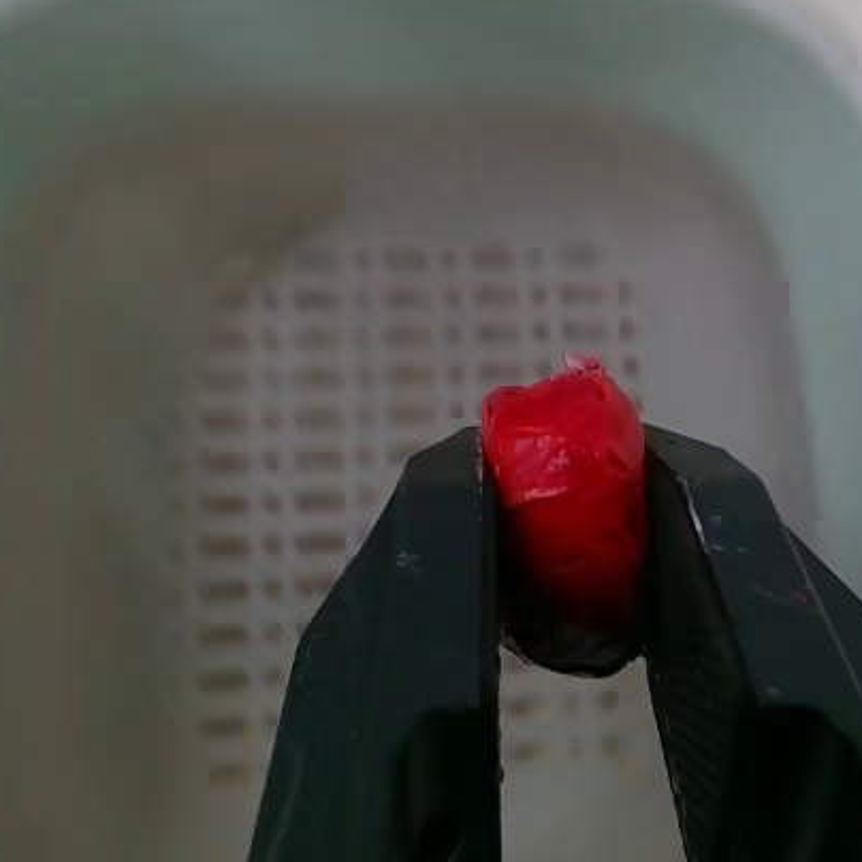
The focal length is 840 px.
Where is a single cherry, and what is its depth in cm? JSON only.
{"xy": [562, 513], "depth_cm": 7.6}
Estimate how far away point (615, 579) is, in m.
0.08
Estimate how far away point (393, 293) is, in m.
0.17
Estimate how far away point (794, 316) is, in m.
0.14
